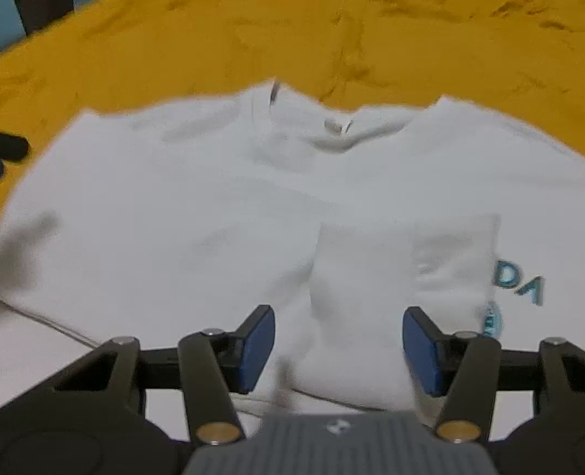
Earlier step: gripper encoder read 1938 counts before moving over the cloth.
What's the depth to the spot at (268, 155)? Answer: 11.9 inches
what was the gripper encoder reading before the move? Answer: 1938 counts
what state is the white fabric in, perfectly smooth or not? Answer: partly folded and creased
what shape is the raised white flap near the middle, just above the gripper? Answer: It's roughly a four-sided, rectangular shape.
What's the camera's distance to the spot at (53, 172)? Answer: 12.1 inches
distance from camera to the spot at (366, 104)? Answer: 14.2 inches
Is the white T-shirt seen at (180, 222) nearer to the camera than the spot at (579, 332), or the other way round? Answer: the spot at (579, 332)
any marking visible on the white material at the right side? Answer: Yes, there's some blue-teal lettering, only partly visible.
